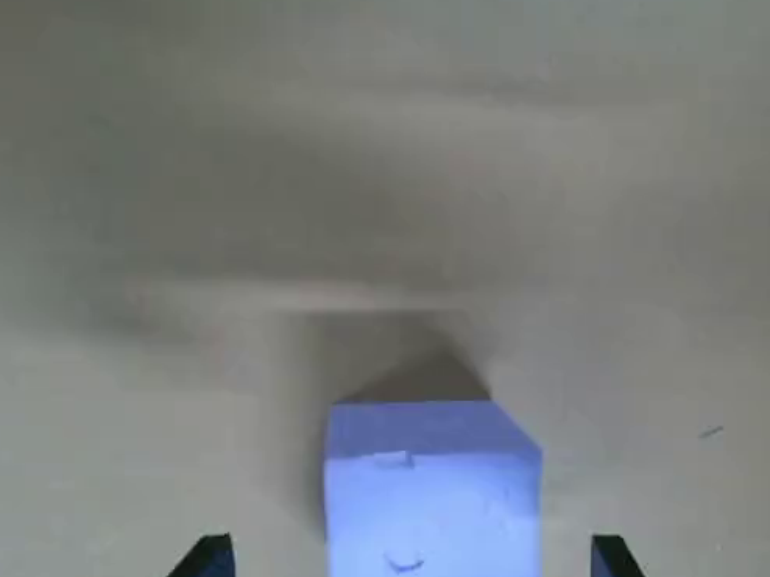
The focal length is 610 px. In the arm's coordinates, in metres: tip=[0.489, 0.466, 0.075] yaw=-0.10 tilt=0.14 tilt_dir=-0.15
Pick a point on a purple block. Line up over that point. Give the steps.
Purple block: at (429, 529)
Going straight down, the gripper lands at: (416, 533)
Gap right in the image ~ 0.003 m
Gap up in the image ~ 0.001 m
Image right, in the arm's axes = (cos(yaw), sin(yaw)) = (cos(-0.10), sin(-0.10)) = (0.995, -0.100)
Image up, in the arm's axes = (-sin(yaw), cos(yaw)) = (0.100, 0.995)
Move = gap right * image right + gap up * image up = 0.003 * (0.995, -0.100) + 0.001 * (0.100, 0.995) = (0.003, 0.001) m
Target = tip + move = (0.489, 0.466) + (0.003, 0.001) = (0.492, 0.467) m
Length of the move = sqrt(0.003**2 + 0.001**2) = 0.003 m
Lined up before the move (within 0.02 m)? 0.003 < 0.02, so yes
